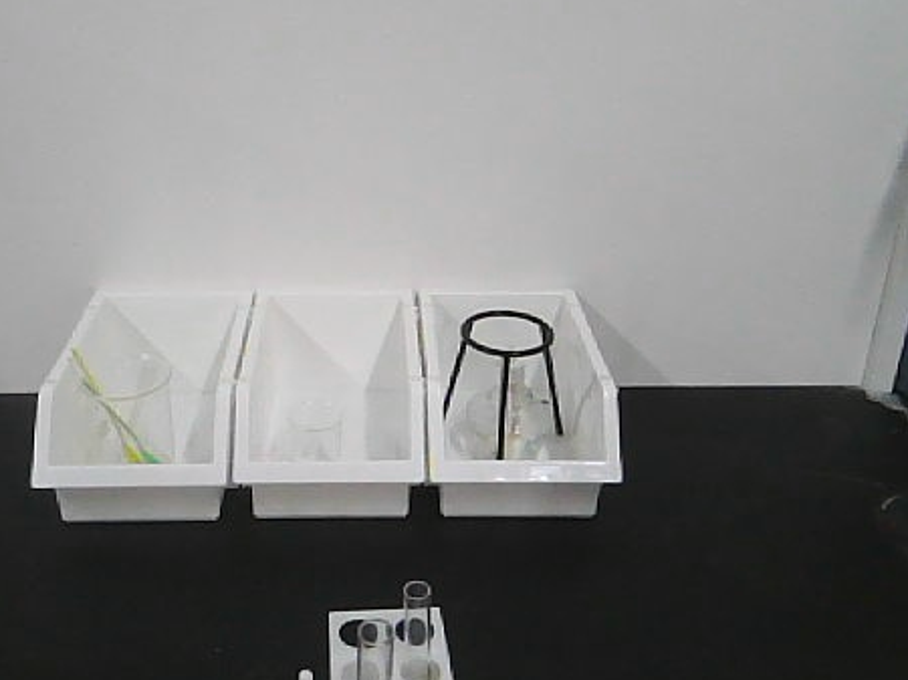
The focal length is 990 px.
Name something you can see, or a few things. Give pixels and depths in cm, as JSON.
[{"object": "clear flask in right bin", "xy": [511, 418], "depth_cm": 89.8}, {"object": "yellow green stirring rod", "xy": [134, 442], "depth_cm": 90.3}, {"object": "black wire tripod stand", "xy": [507, 331], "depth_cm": 98.1}]
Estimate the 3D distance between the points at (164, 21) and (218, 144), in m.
0.117
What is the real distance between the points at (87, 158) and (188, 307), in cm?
16.9
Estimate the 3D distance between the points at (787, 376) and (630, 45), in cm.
39.6
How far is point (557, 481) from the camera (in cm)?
80.0
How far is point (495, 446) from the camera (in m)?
0.891
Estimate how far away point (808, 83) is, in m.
0.909
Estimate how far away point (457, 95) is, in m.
0.903
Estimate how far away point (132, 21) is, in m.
0.875
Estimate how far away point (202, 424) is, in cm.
96.2
